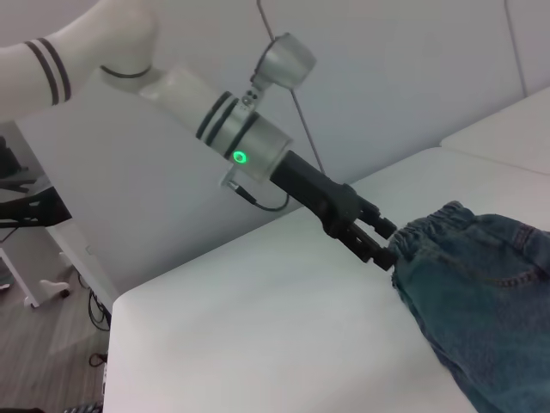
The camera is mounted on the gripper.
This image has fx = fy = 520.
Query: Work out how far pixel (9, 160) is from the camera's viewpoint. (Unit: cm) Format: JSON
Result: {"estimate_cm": 182.9}
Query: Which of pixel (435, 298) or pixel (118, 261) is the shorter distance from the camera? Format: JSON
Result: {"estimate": "pixel (435, 298)"}
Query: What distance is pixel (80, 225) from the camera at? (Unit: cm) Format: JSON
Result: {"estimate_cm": 79.8}
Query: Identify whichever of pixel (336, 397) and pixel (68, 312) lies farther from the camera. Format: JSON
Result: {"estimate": "pixel (68, 312)"}
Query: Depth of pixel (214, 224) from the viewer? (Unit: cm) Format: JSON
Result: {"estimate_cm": 84.4}
